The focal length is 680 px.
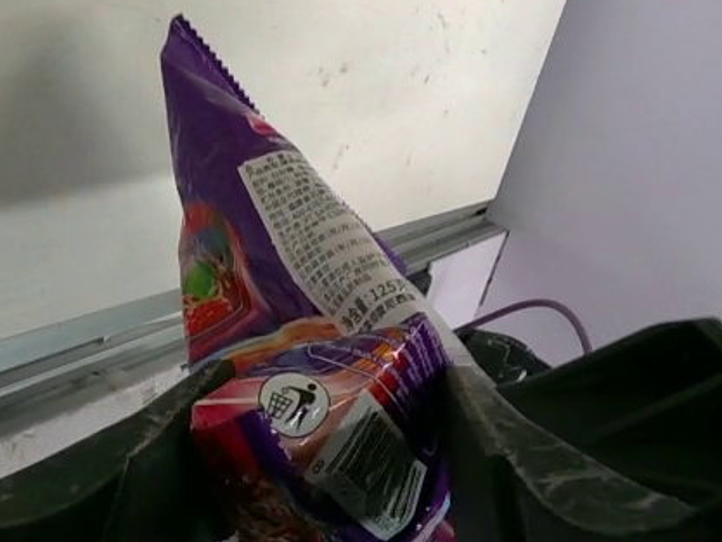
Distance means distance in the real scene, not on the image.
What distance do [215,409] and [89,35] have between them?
16.2 centimetres

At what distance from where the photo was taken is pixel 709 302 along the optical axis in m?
0.650

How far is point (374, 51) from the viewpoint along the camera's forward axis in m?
0.374

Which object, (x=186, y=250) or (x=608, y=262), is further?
(x=608, y=262)

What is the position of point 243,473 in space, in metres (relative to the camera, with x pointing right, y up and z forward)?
(-0.020, -0.034, 0.111)

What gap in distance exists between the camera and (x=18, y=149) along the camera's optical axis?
21.7 centimetres

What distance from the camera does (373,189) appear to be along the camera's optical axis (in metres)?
0.442

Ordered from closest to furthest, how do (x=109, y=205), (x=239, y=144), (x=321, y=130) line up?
(x=239, y=144) → (x=109, y=205) → (x=321, y=130)

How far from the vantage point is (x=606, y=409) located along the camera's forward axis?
7.13 inches

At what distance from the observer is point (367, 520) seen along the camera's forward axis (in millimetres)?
117

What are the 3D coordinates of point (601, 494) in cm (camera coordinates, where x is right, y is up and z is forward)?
(2.7, -2.5, 7.5)

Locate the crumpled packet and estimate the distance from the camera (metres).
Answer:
(274, 251), 0.153 metres

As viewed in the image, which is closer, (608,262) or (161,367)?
(161,367)

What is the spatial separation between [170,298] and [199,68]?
0.512ft

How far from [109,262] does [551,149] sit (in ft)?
1.734

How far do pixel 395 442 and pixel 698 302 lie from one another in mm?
625

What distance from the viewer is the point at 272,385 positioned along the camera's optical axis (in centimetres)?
11.4

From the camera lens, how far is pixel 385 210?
1.545ft
